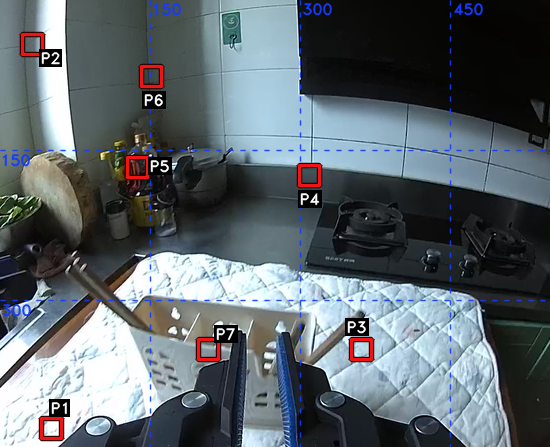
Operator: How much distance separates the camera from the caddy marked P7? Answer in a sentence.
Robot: The camera is 26.3 cm from the caddy marked P7.
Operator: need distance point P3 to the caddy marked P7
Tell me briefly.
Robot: Estimated: 27.0 cm.
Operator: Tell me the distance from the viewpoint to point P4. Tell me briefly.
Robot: Maybe 108.8 cm.
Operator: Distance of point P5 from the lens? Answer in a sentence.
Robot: Its depth is about 83.1 cm.
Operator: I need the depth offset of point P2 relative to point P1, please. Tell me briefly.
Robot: 42.0 cm more distance.
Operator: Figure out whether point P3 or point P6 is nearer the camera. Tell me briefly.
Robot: Point P3.
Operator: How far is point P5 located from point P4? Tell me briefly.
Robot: About 57.7 cm.
